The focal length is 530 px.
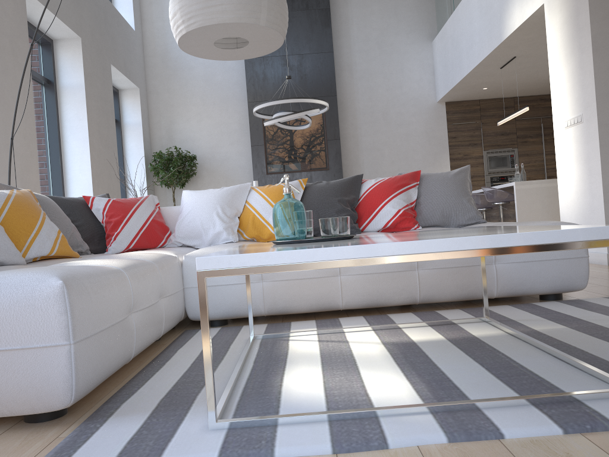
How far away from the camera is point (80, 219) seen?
10.9ft

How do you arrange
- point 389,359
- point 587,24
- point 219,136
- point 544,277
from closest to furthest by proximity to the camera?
point 389,359
point 544,277
point 587,24
point 219,136

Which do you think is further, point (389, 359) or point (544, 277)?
point (544, 277)

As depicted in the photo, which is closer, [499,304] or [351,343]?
[351,343]

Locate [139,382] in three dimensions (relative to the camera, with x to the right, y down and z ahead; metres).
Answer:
(-0.57, 0.53, 1.82)

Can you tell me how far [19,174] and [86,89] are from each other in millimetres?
2099

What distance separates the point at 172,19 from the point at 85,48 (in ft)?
15.1

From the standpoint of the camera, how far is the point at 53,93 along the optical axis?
20.8ft

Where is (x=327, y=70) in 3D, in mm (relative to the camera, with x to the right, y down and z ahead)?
(394, -2646, 8838)

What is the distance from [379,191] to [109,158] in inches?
189

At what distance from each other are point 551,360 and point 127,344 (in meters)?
1.42

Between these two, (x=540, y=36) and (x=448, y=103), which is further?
(x=448, y=103)

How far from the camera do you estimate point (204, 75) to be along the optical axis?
9.15 metres

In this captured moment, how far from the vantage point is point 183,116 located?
9141 millimetres

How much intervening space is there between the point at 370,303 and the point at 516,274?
786mm

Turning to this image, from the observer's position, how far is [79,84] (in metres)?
6.39

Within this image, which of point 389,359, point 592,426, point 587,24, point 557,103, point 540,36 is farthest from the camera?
point 540,36

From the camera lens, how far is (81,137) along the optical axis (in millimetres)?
6388

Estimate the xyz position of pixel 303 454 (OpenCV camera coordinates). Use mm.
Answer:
(-3, 495, 1157)

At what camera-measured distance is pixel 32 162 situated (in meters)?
4.98

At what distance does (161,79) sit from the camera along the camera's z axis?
914 centimetres

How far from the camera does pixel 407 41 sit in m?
9.17

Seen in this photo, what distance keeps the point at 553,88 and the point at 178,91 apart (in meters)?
6.22
